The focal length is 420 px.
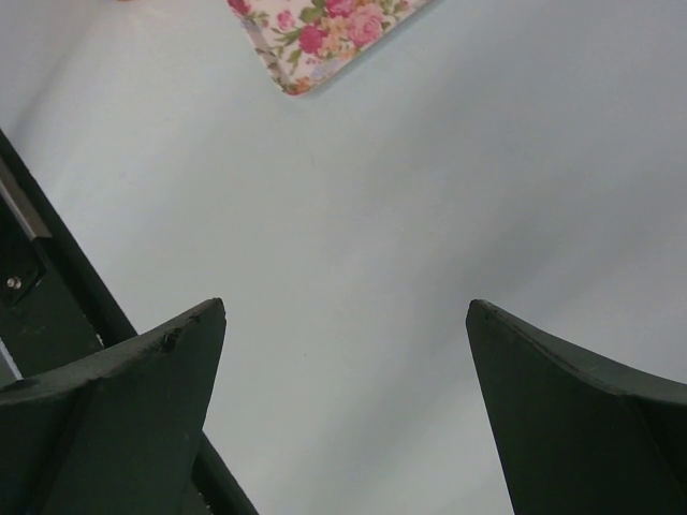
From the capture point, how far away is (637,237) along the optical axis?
288mm

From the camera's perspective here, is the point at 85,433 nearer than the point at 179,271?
Yes

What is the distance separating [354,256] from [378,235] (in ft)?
0.09

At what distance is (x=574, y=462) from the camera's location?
80mm

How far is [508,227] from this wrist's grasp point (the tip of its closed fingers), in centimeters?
21.0

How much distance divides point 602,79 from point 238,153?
0.30m

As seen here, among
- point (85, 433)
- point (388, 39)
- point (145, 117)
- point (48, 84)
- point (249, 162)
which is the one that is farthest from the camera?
point (48, 84)

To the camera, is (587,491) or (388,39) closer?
(587,491)

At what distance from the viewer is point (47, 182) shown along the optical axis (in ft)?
1.56

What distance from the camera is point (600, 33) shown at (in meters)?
0.30

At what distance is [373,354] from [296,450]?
0.373ft

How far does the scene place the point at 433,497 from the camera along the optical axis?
1.085ft

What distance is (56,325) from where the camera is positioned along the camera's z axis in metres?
0.46

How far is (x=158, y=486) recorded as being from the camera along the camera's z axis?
99 millimetres

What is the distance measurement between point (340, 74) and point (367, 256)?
0.16 metres

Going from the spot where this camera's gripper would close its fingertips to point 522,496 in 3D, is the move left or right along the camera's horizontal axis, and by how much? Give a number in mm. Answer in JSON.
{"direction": "right", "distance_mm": 46}

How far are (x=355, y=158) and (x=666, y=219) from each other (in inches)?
9.05

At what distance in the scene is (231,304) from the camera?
392mm

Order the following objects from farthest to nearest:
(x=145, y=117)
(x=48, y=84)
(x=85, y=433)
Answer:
(x=48, y=84)
(x=145, y=117)
(x=85, y=433)

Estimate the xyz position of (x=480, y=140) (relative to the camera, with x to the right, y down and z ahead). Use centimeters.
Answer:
(10.2, -9.2, 32.3)

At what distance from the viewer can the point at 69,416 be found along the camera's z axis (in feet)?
0.22

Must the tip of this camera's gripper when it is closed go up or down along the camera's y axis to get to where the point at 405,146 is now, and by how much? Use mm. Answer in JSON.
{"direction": "up", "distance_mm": 109}

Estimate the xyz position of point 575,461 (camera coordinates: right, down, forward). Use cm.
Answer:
(4.4, 3.9, 8.0)

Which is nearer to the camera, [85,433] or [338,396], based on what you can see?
[85,433]

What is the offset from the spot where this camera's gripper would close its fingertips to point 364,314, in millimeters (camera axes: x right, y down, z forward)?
(15, 29, 201)

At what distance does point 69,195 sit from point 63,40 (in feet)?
0.58

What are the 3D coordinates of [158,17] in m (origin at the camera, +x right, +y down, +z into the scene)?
(-0.195, -0.249, 0.426)
